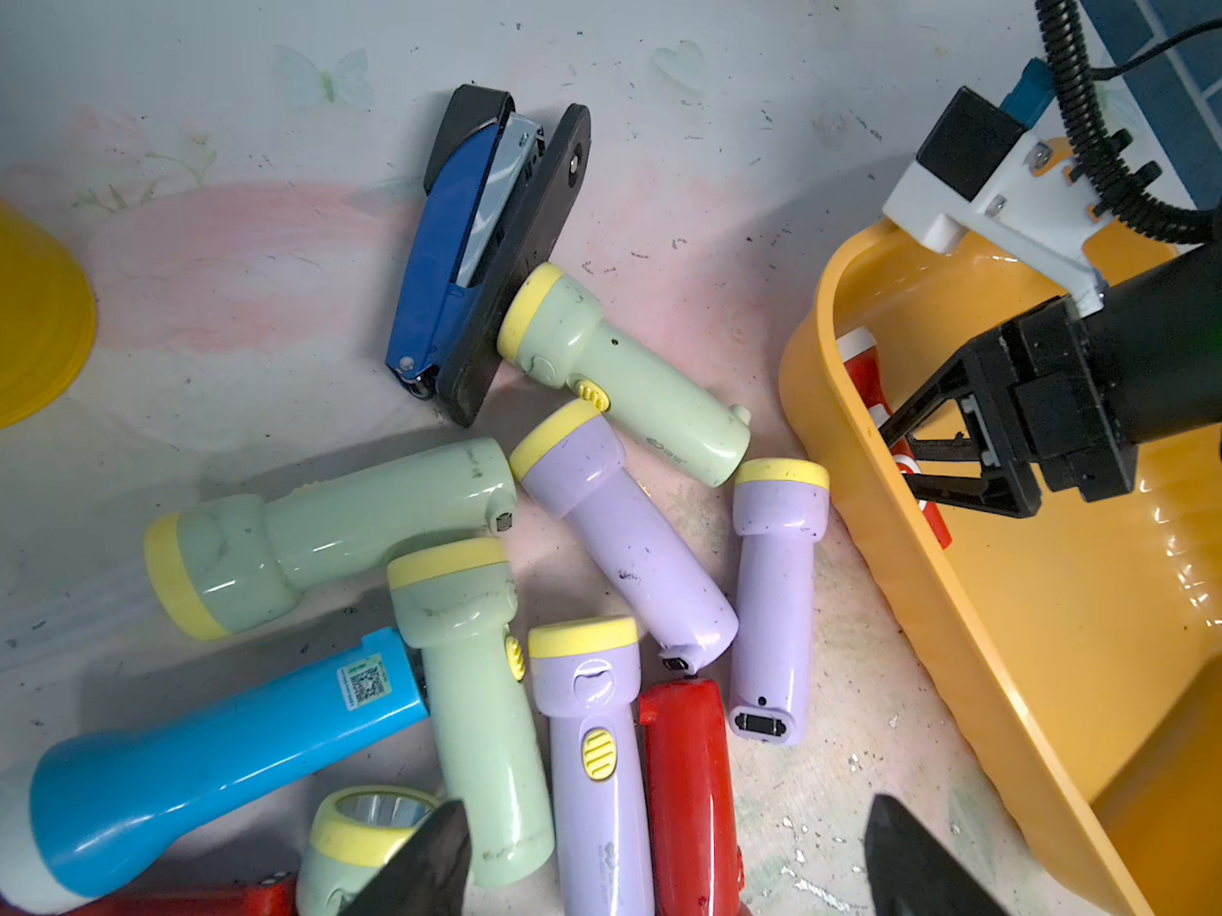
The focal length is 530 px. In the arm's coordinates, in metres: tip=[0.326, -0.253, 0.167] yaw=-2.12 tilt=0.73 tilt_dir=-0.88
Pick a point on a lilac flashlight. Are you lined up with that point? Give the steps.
Lilac flashlight: pixel (599, 776)
Going straight down, the gripper lands at: (581, 710)
Error right in the picture ≈ 0.007 m
Error up in the picture ≈ -0.024 m
Picture right, in the arm's axes = (cos(yaw), sin(yaw)) = (cos(-2.12), sin(-2.12)) = (-0.522, -0.853)
Picture up, in the arm's axes = (-sin(yaw), cos(yaw)) = (0.853, -0.522)
Move = error right * picture right + error up * picture up = 0.007 * (-0.522, -0.853) + (-0.024) * (0.853, -0.522) = (-0.024, 0.007) m
New position = tip + move = (0.326, -0.253) + (-0.024, 0.007) = (0.302, -0.246) m
Distance to move = sqrt((-0.024)^2 + 0.007^2) = 0.025 m
Lined up (within 0.02 m)? 0.025 >= 0.02, so no
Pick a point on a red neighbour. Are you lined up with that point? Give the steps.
Red neighbour: pixel (693, 801)
Going straight down, the gripper lands at: (581, 710)
Error right in the picture ≈ 0.047 m
Error up in the picture ≈ -0.036 m
Picture right, in the arm's axes = (cos(yaw), sin(yaw)) = (cos(-2.12), sin(-2.12)) = (-0.522, -0.853)
Picture up, in the arm's axes = (-sin(yaw), cos(yaw)) = (0.853, -0.522)
Move = error right * picture right + error up * picture up = 0.047 * (-0.522, -0.853) + (-0.036) * (0.853, -0.522) = (-0.055, -0.021) m
New position = tip + move = (0.326, -0.253) + (-0.055, -0.021) = (0.271, -0.274) m
Distance to move = sqrt((-0.055)^2 + (-0.021)^2) = 0.059 m
Lined up (within 0.02 m)? 0.059 >= 0.02, so no
